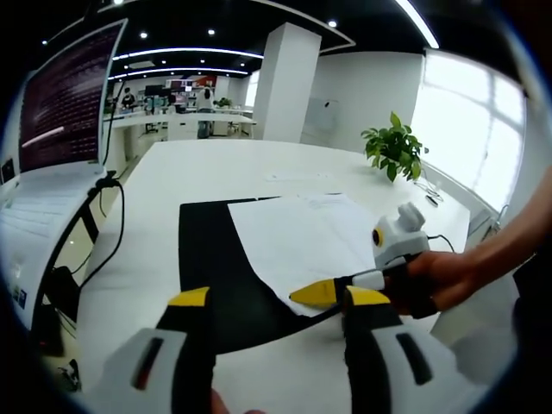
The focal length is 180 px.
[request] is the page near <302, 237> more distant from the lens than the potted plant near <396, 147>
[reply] No
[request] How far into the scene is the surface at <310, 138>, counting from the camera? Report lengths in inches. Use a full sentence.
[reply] In camera coordinates, the surface at <310, 138> has a depth of 145.1 in.
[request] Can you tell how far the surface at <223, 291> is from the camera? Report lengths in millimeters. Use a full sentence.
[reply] The surface at <223, 291> appears at a camera distance of 221 mm.
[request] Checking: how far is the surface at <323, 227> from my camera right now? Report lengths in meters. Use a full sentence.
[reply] From where the picture was taken, the surface at <323, 227> is about 0.381 m away.
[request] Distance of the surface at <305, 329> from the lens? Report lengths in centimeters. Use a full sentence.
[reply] From the viewpoint of this photo, the surface at <305, 329> is 19.2 cm away.
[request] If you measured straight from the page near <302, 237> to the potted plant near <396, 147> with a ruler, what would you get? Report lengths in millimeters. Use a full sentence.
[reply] The 3D distance between the page near <302, 237> and the potted plant near <396, 147> comes to 813 mm.
